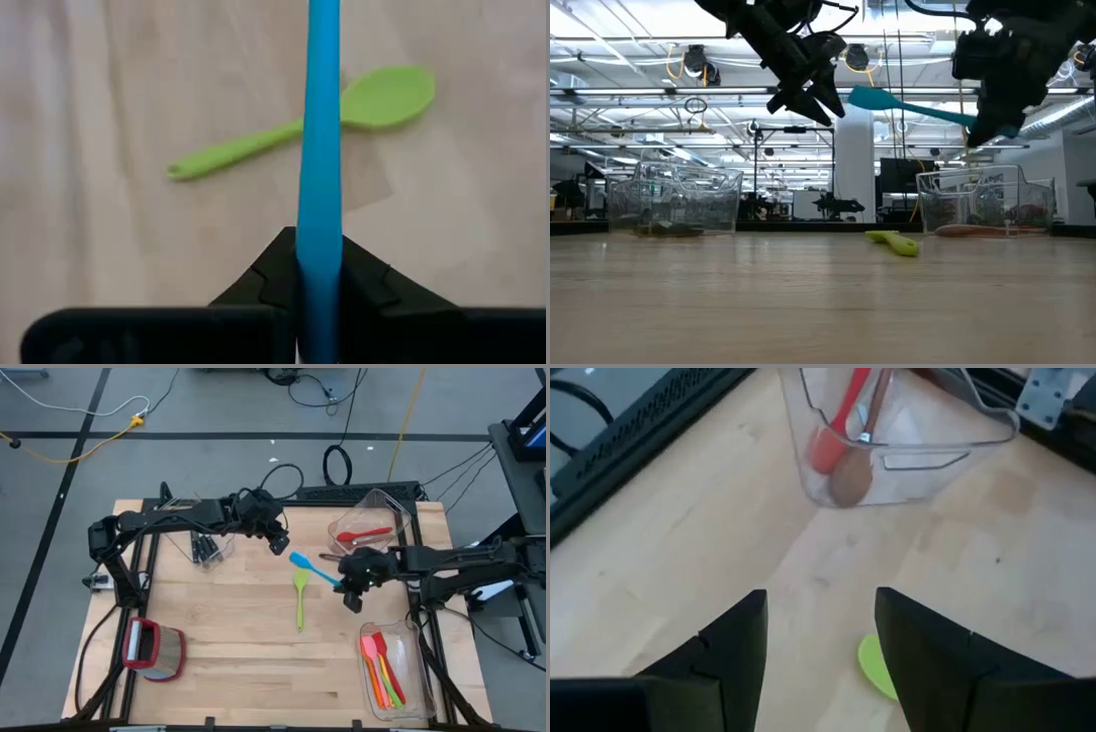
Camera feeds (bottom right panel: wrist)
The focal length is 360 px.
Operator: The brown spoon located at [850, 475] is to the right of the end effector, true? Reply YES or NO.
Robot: YES
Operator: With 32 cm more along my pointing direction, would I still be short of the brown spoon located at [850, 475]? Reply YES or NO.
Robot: NO
